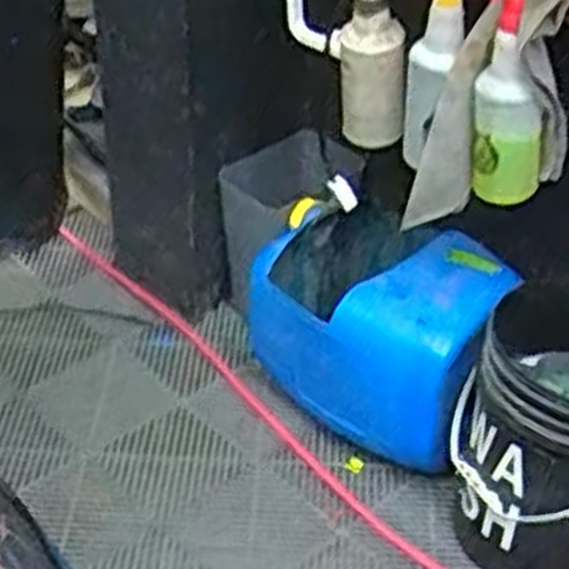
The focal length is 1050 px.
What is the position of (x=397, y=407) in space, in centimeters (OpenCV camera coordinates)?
(17.1, 18.5, 157.1)

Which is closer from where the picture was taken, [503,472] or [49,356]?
[503,472]

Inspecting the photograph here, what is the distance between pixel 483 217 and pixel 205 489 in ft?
1.990

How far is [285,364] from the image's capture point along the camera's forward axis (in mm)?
1762

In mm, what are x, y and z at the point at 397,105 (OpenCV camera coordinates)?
(156, -240, 1484)

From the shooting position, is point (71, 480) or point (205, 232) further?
point (205, 232)

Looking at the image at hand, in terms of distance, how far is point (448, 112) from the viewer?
138.8cm

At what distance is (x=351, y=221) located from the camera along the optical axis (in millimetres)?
1723

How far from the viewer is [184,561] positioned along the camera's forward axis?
1.552 metres

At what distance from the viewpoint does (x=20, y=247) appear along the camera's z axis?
215.3cm

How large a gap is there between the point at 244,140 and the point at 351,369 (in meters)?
0.436

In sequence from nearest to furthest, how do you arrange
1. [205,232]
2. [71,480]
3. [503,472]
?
[503,472] → [71,480] → [205,232]

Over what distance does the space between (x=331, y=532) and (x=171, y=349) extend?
47.7 centimetres

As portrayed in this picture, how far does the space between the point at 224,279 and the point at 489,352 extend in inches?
23.11

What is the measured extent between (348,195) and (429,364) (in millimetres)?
297

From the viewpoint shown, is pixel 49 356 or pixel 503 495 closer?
pixel 503 495

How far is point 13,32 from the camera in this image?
6.571ft

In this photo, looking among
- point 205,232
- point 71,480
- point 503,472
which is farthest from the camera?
point 205,232

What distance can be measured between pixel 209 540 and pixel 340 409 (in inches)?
11.85

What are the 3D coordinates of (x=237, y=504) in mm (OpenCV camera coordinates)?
(-74, 348, 1639)

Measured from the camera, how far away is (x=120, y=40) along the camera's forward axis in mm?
1802

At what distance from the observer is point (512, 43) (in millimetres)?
1270

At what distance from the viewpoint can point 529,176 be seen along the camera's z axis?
133.9 cm
